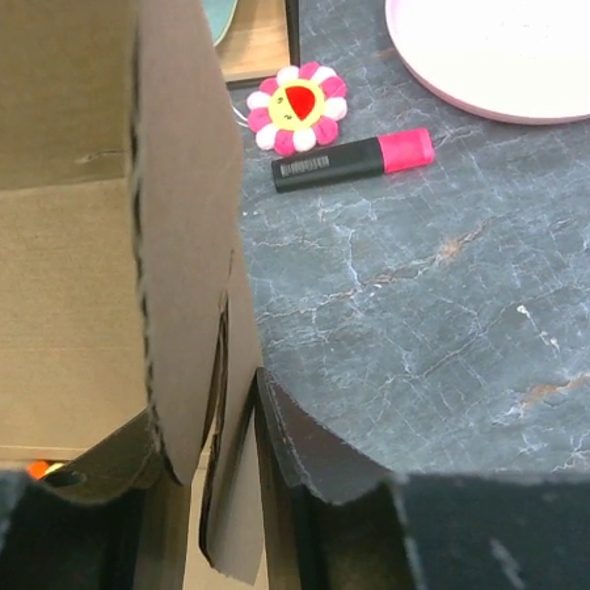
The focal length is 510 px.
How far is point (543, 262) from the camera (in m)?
0.311
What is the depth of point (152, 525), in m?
0.067
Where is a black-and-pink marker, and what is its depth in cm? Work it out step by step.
Location: (407, 150)
Opposite edges: (273, 177), (432, 145)
Span in pixels = √((432 − 273)² + (177 − 145)²) = 162 px
Physical span ≈ 10.6 cm
Depth = focal length × physical span / span in pixels = 510 × 10.6 / 162 = 33.4 cm
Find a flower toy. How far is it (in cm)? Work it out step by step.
Location: (299, 105)
Opposite edges: (248, 124), (345, 93)
Span in pixels = √((345 − 248)² + (124 − 93)²) = 102 px
Physical span ≈ 7.1 cm
Depth = focal length × physical span / span in pixels = 510 × 7.1 / 102 = 35.5 cm
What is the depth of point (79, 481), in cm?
7.3
